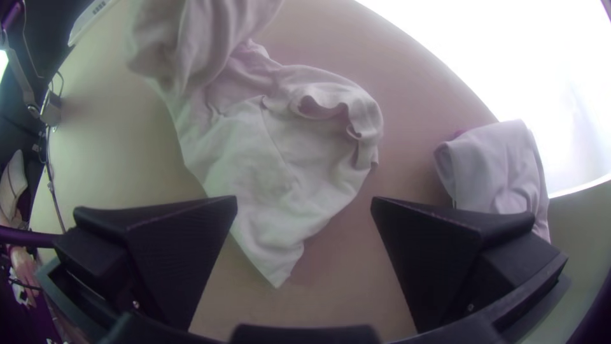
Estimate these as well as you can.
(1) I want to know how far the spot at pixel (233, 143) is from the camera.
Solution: 181 millimeters
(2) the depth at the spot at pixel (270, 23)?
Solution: 329 millimeters
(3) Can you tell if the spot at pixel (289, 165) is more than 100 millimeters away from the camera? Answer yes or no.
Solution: yes
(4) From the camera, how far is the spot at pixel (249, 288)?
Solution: 213 millimeters
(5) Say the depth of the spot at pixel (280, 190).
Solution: 182 millimeters
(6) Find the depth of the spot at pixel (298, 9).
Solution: 343 millimeters
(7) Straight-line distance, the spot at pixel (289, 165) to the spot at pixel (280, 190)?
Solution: 23 millimeters
